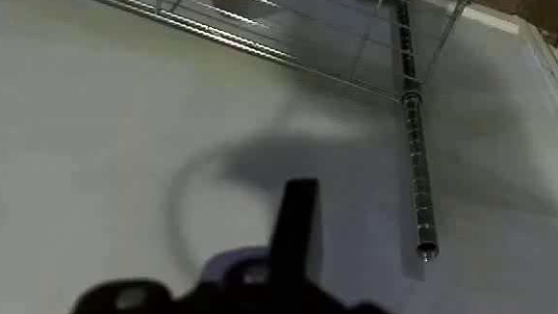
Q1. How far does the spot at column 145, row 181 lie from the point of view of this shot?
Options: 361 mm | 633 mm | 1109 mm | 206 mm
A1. 633 mm

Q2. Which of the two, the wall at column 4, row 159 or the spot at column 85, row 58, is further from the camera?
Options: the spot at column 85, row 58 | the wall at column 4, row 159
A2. the spot at column 85, row 58

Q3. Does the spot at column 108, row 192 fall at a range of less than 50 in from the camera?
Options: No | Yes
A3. Yes

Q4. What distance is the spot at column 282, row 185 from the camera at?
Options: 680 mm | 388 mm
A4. 680 mm

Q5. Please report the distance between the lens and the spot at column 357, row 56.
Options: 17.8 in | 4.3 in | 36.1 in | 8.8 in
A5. 36.1 in

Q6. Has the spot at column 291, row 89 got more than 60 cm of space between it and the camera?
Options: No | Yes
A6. Yes

